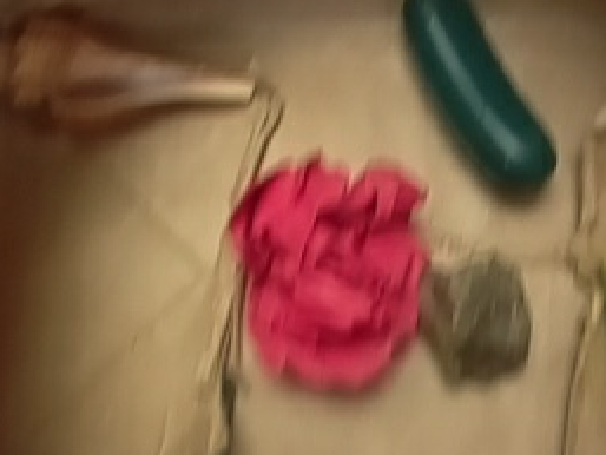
Input: Is it more than 4 inches from the camera to the spot at [479, 185]? (Y/N)
Output: Y
Input: Is it more than 5 inches from the camera to the spot at [571, 83]? (Y/N)
Output: Y
Input: Is it more than 20 inches from the camera to the spot at [463, 373]? (Y/N)
Output: N
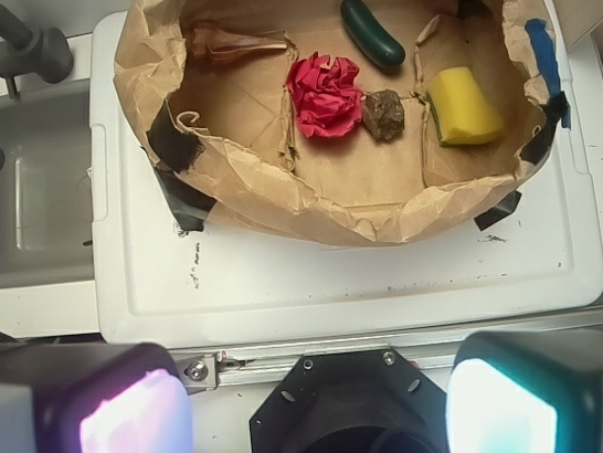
Input: Is it more than 8 inches from the camera to the white board seen at [345, 275]? (Y/N)
Output: Y
Input: Is it more than 6 inches from the camera to the sponge seen at [463, 106]? (Y/N)
Output: Y
Input: Is it more than 7.4 inches from the camera to the grey sink seen at [28, 199]? (Y/N)
Output: Y
